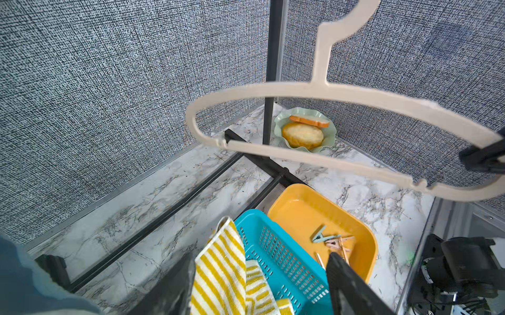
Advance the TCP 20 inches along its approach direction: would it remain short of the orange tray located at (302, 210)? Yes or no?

No

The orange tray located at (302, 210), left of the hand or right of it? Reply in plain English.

I'm going with right.

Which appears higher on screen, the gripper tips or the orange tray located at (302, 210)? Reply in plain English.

The orange tray located at (302, 210) is higher in the 2D image.

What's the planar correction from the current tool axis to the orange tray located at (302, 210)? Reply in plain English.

Go 5.0 inches to the right and 10.1 inches down.

